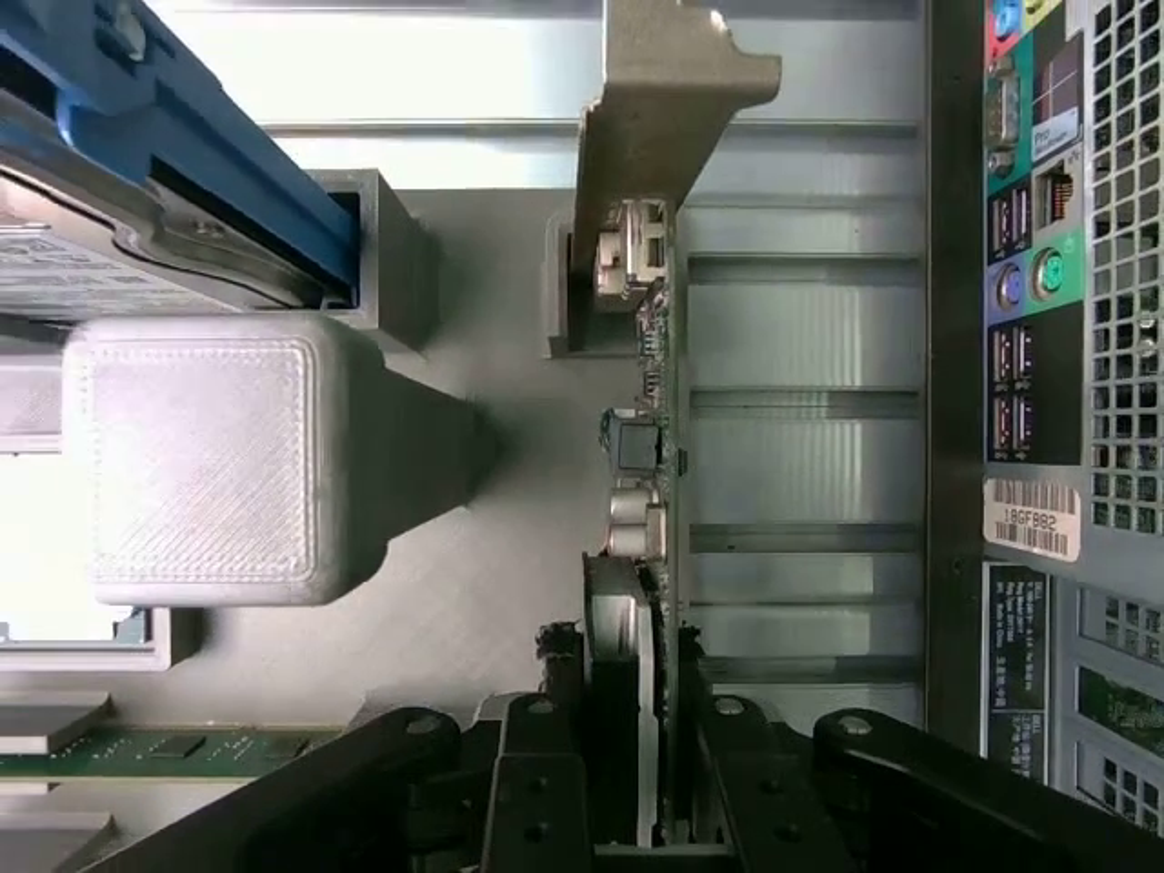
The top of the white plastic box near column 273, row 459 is 5.6 in above the table.
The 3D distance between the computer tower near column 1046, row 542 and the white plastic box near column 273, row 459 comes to 6.9 in.
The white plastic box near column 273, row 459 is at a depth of 2.6 in.
